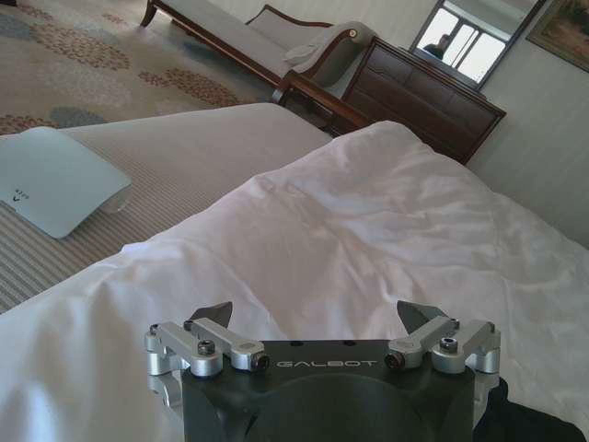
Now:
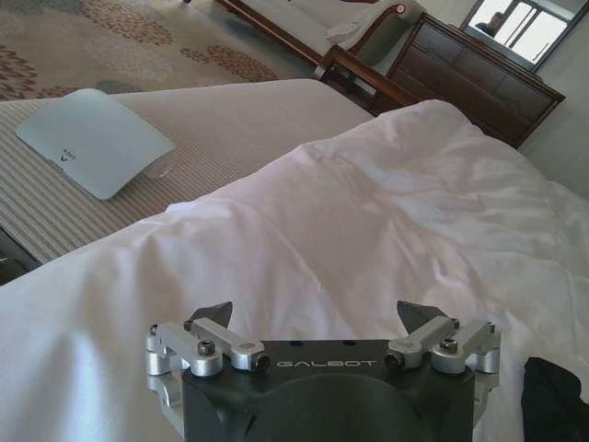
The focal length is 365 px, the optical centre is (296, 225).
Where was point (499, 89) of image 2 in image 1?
[448, 106]
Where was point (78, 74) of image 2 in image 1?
[31, 101]
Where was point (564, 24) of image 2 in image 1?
[503, 45]
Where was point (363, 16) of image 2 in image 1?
[318, 39]
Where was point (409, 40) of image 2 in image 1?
[363, 63]
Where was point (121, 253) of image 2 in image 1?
[74, 302]
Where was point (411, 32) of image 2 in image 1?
[364, 55]
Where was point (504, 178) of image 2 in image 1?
[451, 194]
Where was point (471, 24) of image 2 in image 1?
[420, 46]
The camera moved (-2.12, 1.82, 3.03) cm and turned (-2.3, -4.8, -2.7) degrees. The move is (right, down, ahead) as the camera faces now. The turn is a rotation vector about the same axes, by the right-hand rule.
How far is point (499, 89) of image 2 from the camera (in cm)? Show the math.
Match in image 1: (448, 106)
Lens distortion: small
With the camera's turn undone = (448, 106) rotated by (2.3, 4.8, 2.7) degrees = (494, 93)
Disparity in x = 494 - 499 = -5 px, too small to triangulate
Depth by eye ~ 249.4 cm
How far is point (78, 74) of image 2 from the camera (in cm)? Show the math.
Match in image 1: (31, 101)
Lens distortion: small
With the camera's turn undone = (31, 101) rotated by (2.3, 4.8, 2.7) degrees = (78, 80)
Disparity in y = 80 - 74 = 6 px, too small to triangulate
Depth by eye ~ 155.1 cm
